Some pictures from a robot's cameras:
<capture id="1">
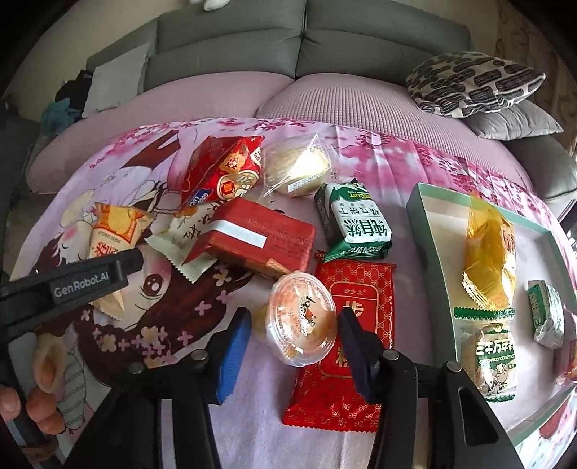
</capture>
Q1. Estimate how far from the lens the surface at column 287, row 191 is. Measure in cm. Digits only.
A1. 16.4

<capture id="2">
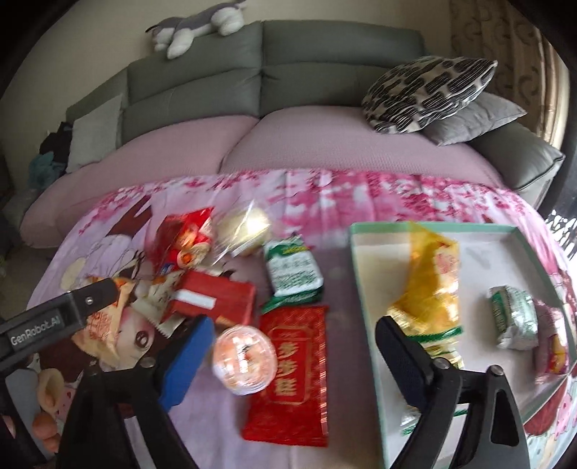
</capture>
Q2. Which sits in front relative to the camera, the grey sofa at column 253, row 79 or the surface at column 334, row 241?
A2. surface at column 334, row 241

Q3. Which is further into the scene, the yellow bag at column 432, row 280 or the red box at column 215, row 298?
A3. red box

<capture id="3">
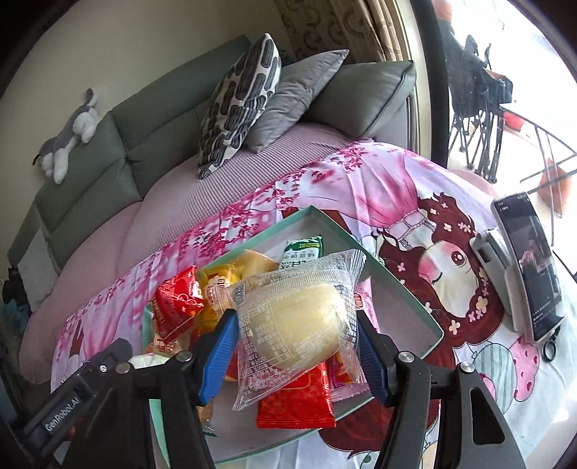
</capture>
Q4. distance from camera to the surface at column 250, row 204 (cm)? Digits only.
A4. 38.9

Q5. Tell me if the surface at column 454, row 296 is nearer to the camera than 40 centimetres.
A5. yep

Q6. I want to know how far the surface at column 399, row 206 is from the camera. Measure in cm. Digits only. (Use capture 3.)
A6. 28.1

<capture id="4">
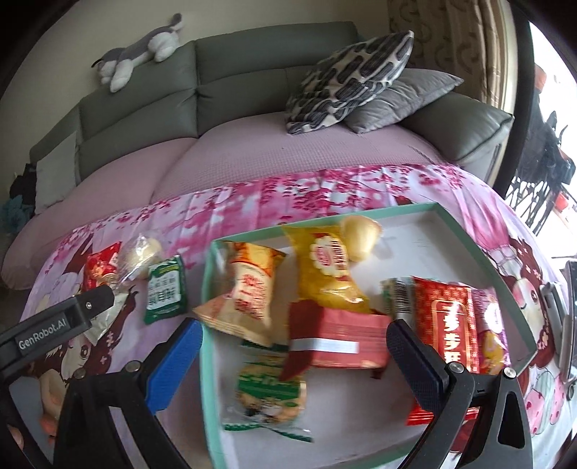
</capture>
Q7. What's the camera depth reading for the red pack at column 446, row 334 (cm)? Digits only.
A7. 12.2

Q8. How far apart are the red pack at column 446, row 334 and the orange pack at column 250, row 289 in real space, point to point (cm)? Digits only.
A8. 14.9

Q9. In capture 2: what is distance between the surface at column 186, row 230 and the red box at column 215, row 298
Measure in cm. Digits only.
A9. 6.1

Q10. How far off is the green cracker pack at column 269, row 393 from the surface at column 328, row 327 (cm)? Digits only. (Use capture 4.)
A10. 6.1

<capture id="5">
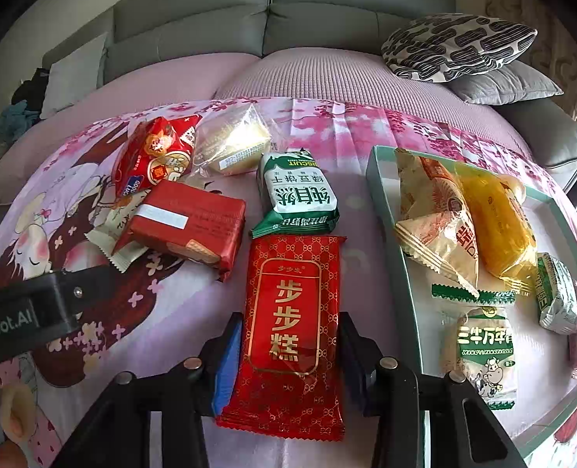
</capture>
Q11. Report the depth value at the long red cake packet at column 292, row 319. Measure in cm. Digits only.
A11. 10.7

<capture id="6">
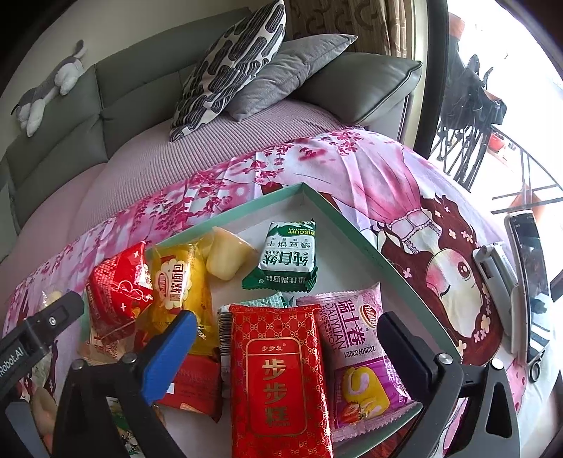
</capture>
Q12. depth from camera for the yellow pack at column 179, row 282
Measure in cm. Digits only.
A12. 14.5

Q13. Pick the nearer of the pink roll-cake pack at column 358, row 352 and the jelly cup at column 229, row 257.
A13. pink roll-cake pack

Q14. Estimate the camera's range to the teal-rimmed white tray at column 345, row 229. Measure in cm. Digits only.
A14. 19.3

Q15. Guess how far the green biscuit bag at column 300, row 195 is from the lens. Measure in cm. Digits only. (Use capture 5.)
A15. 13.7

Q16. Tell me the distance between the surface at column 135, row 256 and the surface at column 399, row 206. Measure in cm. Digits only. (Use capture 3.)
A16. 56.3

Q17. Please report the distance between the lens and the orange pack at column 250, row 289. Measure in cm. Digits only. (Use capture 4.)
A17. 16.5

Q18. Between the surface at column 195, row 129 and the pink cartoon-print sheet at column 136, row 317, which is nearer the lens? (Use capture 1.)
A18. pink cartoon-print sheet at column 136, row 317

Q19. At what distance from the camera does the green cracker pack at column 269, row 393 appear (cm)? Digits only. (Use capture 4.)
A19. 12.9

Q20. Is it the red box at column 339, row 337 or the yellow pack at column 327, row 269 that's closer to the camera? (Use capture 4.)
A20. red box

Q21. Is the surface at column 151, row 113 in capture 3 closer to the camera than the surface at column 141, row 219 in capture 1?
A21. nope

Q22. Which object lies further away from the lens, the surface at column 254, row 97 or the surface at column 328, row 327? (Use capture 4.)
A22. surface at column 254, row 97

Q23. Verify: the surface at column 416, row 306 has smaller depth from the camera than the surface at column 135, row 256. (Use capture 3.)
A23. yep

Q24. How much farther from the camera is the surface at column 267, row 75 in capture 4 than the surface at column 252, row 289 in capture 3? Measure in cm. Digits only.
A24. 57.2

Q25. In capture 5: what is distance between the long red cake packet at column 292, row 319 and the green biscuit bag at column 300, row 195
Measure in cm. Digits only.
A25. 6.9

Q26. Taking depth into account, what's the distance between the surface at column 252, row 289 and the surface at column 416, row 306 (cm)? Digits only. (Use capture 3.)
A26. 14.3

